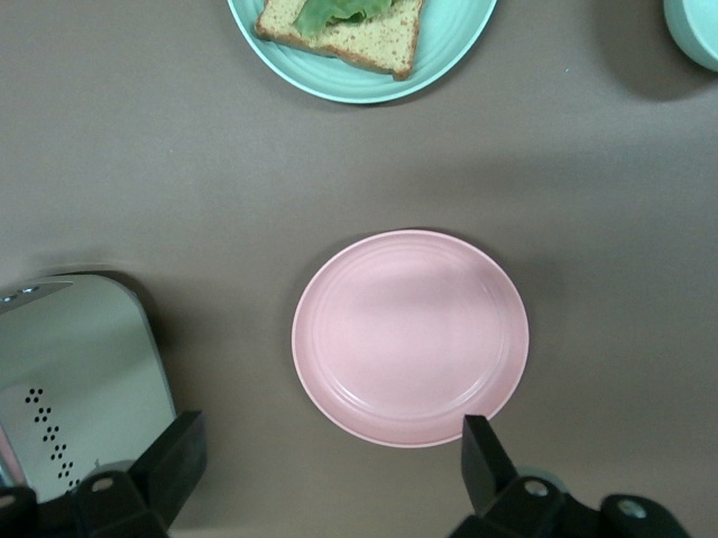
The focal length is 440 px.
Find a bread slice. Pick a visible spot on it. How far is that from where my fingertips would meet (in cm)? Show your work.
Where the fingertips would meet: pixel (335, 438), depth ≈ 16.4 cm
Bread slice: pixel (379, 44), depth ≈ 30.9 cm
Ahead = object depth - fingertip depth = 30.9 - 16.4 = 14.5 cm
Right of the fingertips ≈ 2.3 cm
Down from the fingertips ≈ -22.6 cm
Distance = sqrt(ahead^2 + right^2 + down^2) = sqrt(14.5^2 + 2.3^2 + (-22.6)^2) = 26.9 cm
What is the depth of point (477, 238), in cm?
36.6
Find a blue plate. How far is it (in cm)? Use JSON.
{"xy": [452, 22], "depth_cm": 31.7}
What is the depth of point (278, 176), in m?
0.360
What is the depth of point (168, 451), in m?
0.124
